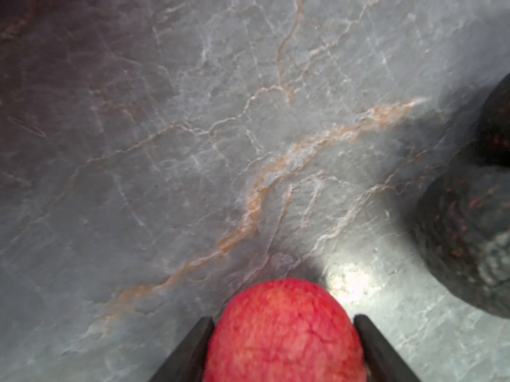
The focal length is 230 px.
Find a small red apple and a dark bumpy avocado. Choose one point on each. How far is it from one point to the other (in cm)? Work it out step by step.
Small red apple: pixel (285, 352), depth ≈ 6.6 cm
Dark bumpy avocado: pixel (509, 236), depth ≈ 7.1 cm
Difference in the image plane ≈ 7.6 cm
Depth difference = 7.1 − 6.6 = 0.5 cm
Total distance = √(difference in the image plane² + depth difference²) = √(7.6² + 0.5²) = 7.6 cm
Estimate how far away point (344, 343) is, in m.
0.072
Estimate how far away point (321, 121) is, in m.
0.106
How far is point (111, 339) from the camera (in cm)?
9.6
